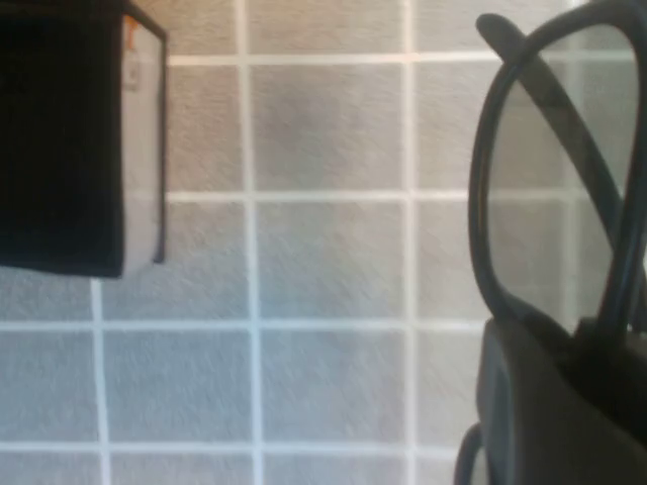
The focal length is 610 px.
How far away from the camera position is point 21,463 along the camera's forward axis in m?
0.20

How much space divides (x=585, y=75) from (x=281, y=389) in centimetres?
13.4

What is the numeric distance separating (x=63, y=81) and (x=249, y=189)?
6.1 cm

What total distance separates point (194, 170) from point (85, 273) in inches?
1.94

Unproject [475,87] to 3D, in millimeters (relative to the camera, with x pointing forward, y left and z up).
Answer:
(185, -49, 49)

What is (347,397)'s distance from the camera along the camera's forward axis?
0.19 metres

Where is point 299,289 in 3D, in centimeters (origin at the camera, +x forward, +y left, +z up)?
(19.1, 0.5, -1.3)

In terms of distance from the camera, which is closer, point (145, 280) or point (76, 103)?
point (76, 103)

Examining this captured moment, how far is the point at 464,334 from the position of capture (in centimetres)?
19.2

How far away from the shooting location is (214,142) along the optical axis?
18.6 centimetres

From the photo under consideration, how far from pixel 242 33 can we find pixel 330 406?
118mm

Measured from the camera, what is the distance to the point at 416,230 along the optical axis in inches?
7.42

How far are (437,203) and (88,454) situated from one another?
0.14m

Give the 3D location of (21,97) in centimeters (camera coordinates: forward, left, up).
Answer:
(15.0, 7.1, 3.7)

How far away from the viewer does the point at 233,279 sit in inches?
7.49

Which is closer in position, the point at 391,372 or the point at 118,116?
the point at 118,116

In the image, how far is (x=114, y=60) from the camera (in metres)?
0.15

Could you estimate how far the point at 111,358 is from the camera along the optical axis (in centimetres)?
19.3

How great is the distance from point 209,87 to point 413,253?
0.08 m

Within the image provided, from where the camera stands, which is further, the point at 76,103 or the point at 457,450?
the point at 457,450

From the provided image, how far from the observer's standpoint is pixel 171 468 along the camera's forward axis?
0.20 metres
